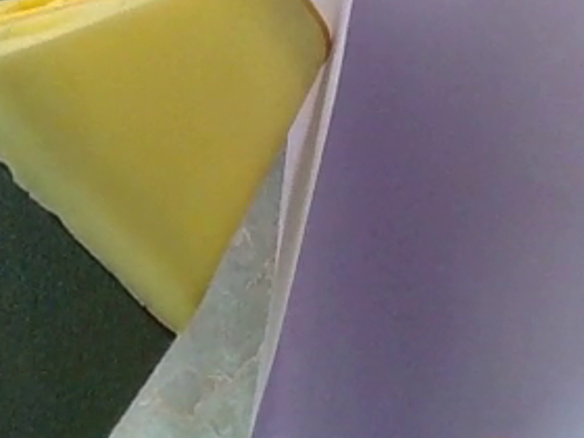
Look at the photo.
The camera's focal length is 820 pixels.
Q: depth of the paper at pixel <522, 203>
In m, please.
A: 0.130 m, roughly.
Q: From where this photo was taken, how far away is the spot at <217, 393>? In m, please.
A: Depth: 0.268 m.
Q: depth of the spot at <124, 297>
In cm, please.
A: The depth is 8.8 cm.
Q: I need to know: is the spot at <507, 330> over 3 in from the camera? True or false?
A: true
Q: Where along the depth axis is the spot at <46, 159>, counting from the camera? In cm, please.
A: I'd estimate 8.3 cm.
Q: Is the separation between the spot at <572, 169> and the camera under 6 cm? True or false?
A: false
